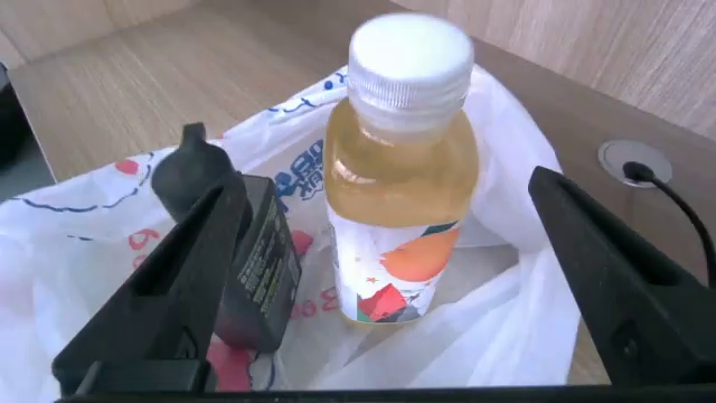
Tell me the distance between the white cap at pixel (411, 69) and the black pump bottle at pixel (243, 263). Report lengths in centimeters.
Around 10.9 centimeters.
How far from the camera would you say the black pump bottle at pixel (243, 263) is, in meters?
Roughly 0.163 meters.
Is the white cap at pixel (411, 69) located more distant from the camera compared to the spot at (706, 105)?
no
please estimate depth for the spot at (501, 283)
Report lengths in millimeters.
I'd estimate 245 millimeters.
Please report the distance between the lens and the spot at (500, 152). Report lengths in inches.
That's 9.6 inches.
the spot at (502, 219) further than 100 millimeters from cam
yes
